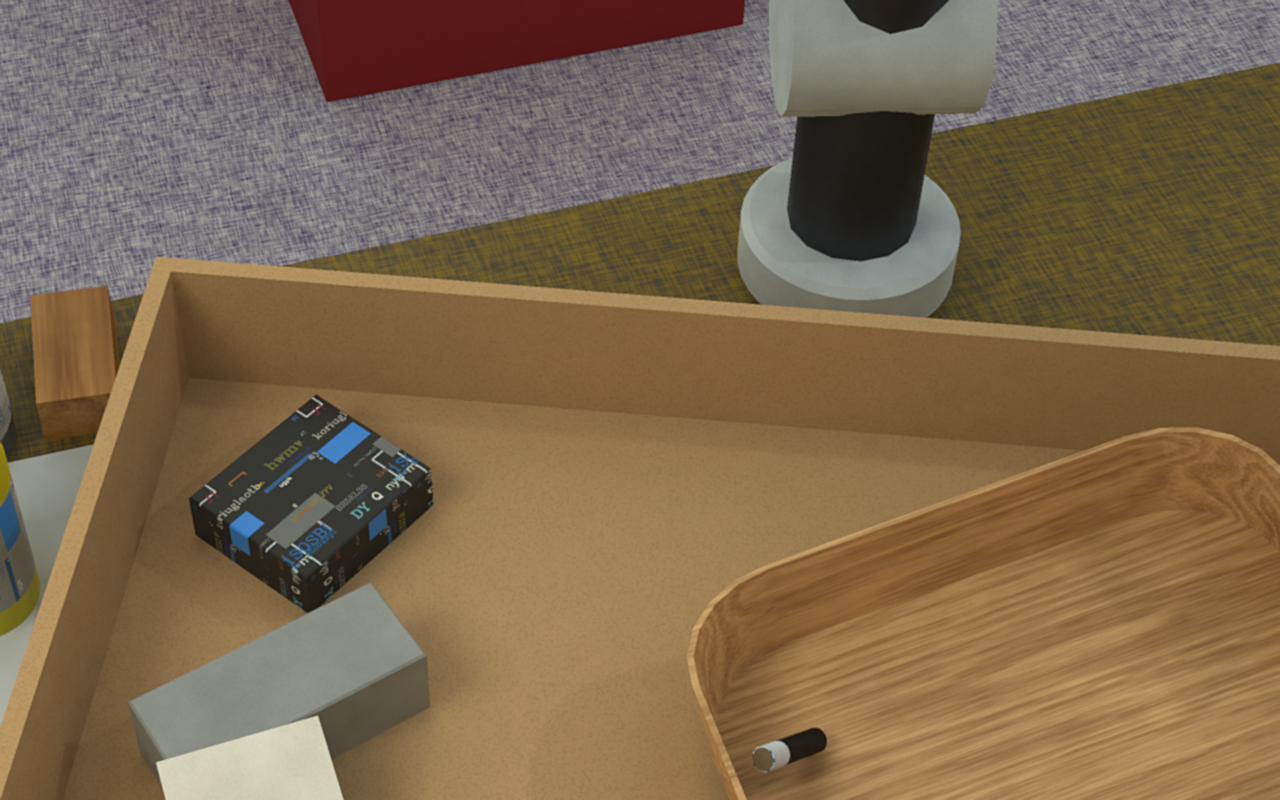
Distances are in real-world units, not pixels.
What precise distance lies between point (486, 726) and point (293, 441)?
167 millimetres

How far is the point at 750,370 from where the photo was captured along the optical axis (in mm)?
1028

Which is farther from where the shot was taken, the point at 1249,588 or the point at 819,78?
the point at 819,78

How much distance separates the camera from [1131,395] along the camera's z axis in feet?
3.347

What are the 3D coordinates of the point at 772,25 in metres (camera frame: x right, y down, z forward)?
(0.063, -0.179, 1.045)

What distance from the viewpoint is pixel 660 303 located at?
3.302ft

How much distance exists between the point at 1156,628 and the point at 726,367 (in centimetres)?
23.5

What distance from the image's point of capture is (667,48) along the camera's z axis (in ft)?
7.618

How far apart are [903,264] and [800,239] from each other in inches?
2.09

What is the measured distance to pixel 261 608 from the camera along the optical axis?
971 millimetres

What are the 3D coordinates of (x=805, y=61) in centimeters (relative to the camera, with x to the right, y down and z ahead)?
(7.4, -15.2, 98.2)

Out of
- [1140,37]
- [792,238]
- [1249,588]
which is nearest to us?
[1249,588]

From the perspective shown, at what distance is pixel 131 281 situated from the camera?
2059 mm

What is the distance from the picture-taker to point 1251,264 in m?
1.147

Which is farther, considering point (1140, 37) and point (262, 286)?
point (1140, 37)

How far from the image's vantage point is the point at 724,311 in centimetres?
100.4

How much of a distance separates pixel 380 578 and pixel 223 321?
14.9cm
